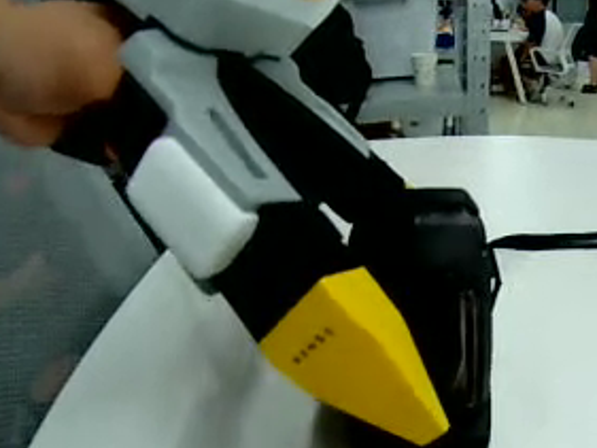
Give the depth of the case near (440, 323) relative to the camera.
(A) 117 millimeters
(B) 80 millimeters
(A) 117 millimeters
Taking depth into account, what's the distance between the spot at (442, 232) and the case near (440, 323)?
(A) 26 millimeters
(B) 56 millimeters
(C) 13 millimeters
(A) 26 millimeters
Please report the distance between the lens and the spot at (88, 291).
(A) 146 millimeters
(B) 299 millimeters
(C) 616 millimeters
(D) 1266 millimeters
(B) 299 millimeters
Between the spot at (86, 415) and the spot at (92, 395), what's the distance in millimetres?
14 millimeters
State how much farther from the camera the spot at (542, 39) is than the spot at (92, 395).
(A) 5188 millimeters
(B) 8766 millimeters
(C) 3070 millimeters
(C) 3070 millimeters
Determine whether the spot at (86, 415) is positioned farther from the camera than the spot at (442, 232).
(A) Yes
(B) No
(A) Yes
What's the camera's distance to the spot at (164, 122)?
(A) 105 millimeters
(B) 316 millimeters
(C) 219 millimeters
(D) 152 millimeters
(A) 105 millimeters
